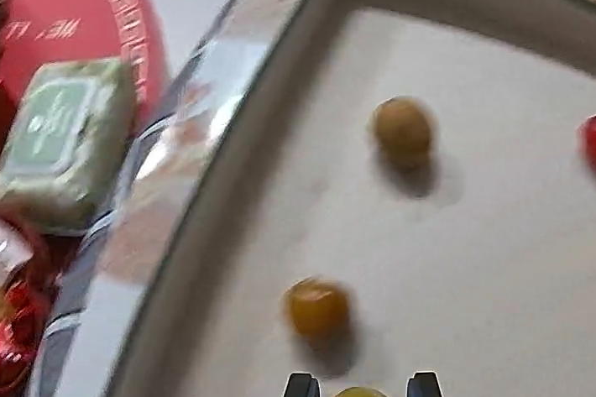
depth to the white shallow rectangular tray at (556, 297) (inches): 7.4
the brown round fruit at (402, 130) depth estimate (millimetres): 184
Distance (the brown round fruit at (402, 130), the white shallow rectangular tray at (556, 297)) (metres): 0.086
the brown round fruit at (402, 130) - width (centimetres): 2.1
